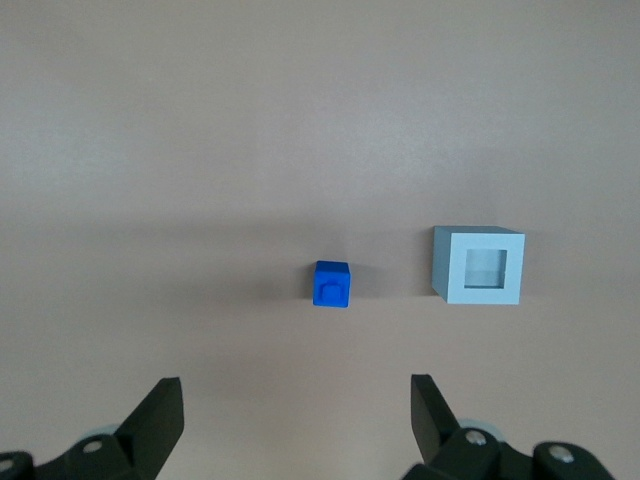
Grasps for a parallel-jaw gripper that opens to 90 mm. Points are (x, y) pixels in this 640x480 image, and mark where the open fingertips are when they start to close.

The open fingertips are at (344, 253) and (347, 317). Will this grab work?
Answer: Yes

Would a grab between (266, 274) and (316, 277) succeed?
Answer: No

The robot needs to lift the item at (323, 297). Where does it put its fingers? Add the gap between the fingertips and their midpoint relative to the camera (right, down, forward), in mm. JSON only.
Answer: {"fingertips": [[306, 284], [356, 286]], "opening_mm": 66, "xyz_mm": [9, 60, 511]}

